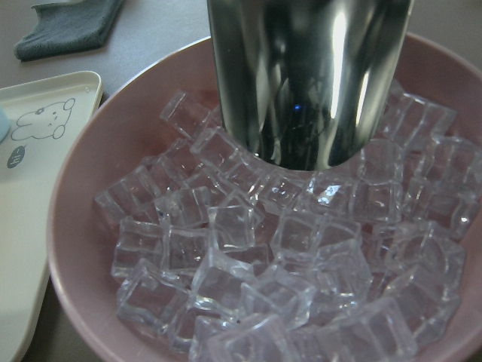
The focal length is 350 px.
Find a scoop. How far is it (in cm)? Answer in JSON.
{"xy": [305, 68], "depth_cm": 10.6}
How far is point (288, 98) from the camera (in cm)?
11.4
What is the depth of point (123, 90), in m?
0.207
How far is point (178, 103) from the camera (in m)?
0.227
